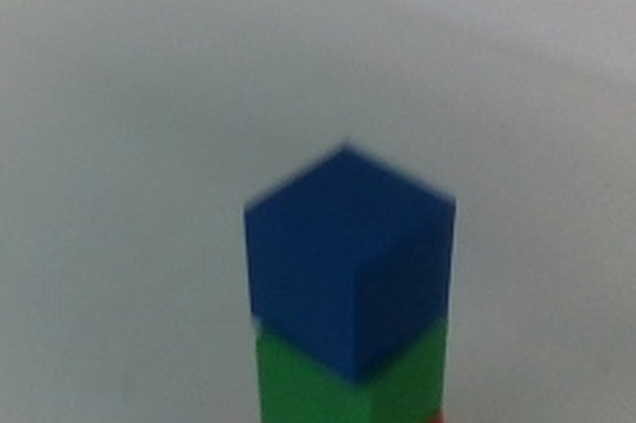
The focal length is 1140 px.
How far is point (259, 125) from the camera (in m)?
0.66
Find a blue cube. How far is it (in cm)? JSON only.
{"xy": [350, 229], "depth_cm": 36.0}
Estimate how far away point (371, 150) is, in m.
0.63
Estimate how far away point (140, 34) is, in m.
0.74
